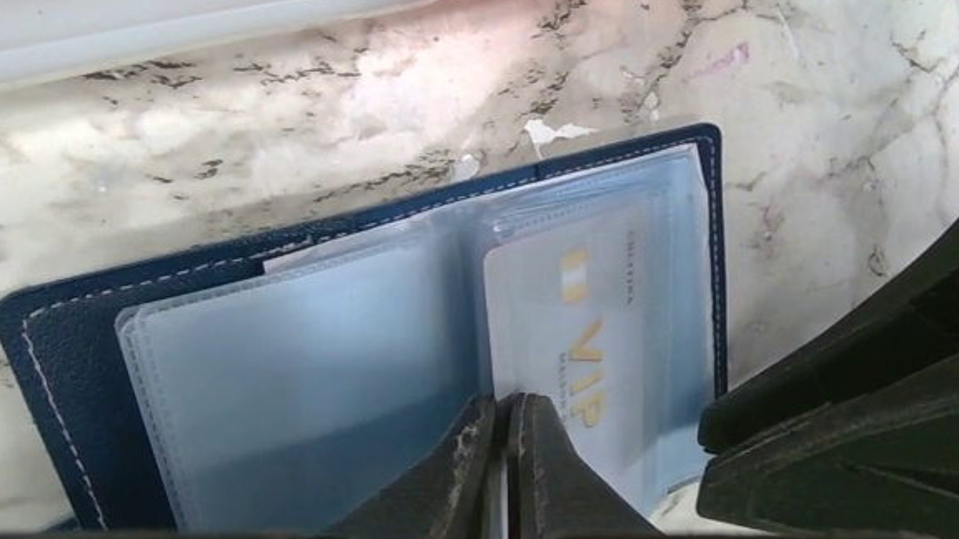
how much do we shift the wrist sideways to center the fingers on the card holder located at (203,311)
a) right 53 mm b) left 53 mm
b
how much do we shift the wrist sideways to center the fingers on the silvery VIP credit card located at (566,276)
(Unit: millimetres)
right 12 mm
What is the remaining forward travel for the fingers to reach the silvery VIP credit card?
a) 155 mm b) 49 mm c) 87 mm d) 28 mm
d
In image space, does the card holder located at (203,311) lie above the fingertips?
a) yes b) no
a
